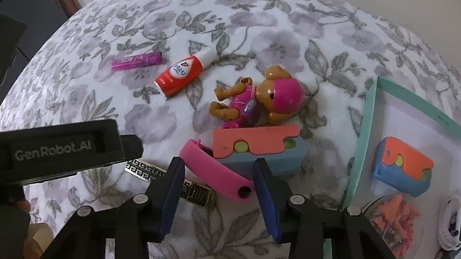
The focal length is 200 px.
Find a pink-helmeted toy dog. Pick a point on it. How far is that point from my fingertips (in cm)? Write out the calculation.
Where the fingertips would meet: pixel (218, 164), depth ≈ 12.9 cm
Pink-helmeted toy dog: pixel (281, 94), depth ≈ 15.0 cm
Forward = object depth - fingertip depth = 15.0 - 12.9 = 2.1 cm
Right of the fingertips ≈ 5.0 cm
Down from the fingertips ≈ -5.0 cm
Straight-line distance = √(forward² + right² + down²) = √(2.1² + 5.0² + (-5.0)²) = 7.4 cm
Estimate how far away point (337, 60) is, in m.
0.193
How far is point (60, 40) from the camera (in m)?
0.418
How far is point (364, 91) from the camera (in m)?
0.168
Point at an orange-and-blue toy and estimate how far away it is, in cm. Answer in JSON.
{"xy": [281, 145], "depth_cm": 13.5}
